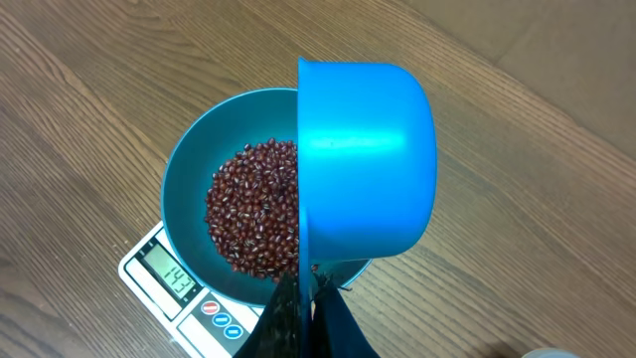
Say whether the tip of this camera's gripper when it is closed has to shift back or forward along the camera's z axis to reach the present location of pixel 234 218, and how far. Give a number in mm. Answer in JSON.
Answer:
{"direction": "forward", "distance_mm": 176}

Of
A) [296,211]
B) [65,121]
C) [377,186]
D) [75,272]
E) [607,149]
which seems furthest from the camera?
[607,149]

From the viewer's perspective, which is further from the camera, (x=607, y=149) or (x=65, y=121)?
(x=607, y=149)

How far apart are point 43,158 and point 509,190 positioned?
0.51m

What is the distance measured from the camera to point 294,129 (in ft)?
0.98

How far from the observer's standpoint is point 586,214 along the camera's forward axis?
0.36 meters

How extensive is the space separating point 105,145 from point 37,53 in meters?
0.15

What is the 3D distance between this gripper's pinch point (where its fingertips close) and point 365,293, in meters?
0.24

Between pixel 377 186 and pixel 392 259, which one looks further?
pixel 392 259

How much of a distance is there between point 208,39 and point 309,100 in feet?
1.25

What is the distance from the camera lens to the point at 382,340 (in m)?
0.30

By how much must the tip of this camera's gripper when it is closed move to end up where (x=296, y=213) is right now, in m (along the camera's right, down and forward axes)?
(-0.016, -0.004, 0.181)

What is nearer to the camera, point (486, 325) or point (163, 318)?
point (163, 318)

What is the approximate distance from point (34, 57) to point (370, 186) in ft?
1.55

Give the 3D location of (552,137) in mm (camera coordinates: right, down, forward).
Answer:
(291, -49, 392)

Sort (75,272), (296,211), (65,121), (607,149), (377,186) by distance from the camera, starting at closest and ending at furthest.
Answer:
(377,186), (296,211), (75,272), (65,121), (607,149)

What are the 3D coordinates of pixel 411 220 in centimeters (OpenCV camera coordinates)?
(2.4, 1.1, 8.1)

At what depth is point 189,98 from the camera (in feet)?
1.21

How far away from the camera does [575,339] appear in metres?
0.31

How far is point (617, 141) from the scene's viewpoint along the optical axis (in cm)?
39.1

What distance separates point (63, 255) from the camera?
30.2cm

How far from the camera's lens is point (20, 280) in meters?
0.29

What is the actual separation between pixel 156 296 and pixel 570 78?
1.655 feet

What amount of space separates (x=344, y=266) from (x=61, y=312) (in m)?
0.26

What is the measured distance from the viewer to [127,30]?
1.299ft

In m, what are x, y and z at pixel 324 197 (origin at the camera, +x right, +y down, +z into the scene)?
(0.002, 0.005, 0.076)

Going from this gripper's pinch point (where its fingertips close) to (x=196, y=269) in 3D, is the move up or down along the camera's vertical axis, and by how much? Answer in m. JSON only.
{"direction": "down", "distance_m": 0.028}
